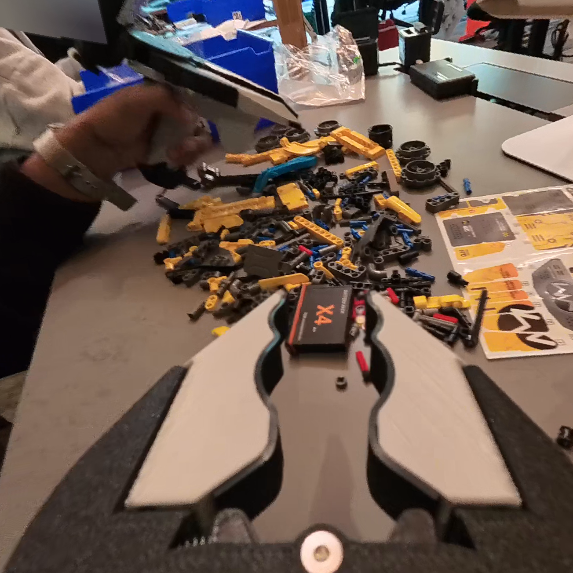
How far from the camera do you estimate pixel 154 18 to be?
2296 mm

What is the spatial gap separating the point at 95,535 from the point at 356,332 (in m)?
0.196

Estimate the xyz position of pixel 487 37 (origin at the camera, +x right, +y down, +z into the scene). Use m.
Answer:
(1.718, -2.055, 3.061)

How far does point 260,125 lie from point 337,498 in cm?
58.2

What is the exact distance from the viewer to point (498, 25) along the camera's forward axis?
2.243 metres

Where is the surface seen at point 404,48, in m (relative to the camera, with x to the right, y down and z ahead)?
(0.225, -0.425, 0.683)

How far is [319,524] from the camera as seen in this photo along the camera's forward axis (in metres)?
0.154

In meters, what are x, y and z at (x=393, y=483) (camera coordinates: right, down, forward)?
(0.022, 0.040, 0.064)

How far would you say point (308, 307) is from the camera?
0.249 metres

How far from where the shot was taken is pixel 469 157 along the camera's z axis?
394 mm

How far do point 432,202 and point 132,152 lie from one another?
0.295m

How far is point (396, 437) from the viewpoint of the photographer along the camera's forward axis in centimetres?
6.9

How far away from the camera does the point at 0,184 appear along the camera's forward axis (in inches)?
15.08

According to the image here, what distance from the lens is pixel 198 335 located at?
27.7 cm

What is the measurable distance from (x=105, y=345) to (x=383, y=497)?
0.905 ft

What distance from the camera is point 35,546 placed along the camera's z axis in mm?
57
